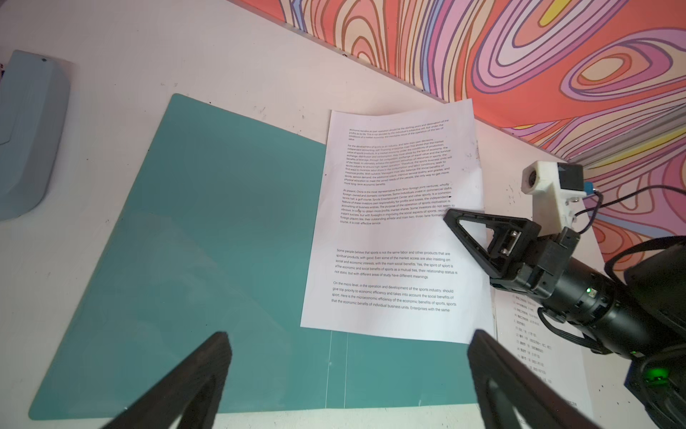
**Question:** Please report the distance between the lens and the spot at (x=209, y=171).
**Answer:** ~0.285m

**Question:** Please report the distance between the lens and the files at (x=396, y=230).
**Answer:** ~0.313m

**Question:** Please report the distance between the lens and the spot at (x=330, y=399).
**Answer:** ~0.257m

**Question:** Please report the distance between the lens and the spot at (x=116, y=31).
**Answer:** ~0.296m

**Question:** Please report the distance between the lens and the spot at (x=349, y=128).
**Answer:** ~0.397m

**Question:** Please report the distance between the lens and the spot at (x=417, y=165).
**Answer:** ~0.339m

